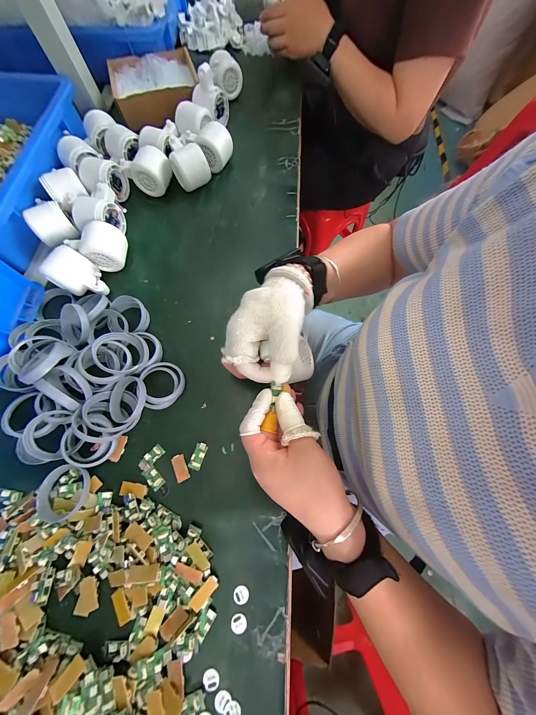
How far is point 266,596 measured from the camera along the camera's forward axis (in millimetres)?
265

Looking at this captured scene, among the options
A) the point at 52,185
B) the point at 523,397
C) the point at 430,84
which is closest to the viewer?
the point at 523,397

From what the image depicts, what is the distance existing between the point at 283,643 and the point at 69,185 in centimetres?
71.0

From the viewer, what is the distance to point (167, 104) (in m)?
0.479

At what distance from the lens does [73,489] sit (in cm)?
28.8

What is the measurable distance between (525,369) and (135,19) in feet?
2.770

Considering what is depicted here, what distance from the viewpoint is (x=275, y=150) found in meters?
0.468

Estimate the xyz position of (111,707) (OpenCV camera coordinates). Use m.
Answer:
(-0.154, 0.344, 0.229)

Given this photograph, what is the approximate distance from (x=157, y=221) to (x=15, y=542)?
50.0 centimetres

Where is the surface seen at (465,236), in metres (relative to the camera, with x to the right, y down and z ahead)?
(0.169, -0.104, 0.200)

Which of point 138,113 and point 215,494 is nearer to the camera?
point 215,494

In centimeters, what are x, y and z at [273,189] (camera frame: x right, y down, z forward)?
(1.0, -31.4, 43.7)

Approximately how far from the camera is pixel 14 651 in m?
0.243

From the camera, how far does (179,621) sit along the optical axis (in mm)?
255

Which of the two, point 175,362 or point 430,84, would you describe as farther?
point 430,84

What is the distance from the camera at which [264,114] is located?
52.0cm

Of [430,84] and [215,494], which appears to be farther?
[430,84]

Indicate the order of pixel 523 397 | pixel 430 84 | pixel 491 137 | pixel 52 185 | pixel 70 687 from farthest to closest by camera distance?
pixel 491 137 → pixel 430 84 → pixel 52 185 → pixel 70 687 → pixel 523 397

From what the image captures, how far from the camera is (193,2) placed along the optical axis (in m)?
0.623

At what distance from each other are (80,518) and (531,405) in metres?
0.445

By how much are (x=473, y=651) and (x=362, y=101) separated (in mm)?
842

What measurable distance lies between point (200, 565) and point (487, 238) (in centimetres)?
42.0

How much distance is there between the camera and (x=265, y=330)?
0.790 ft
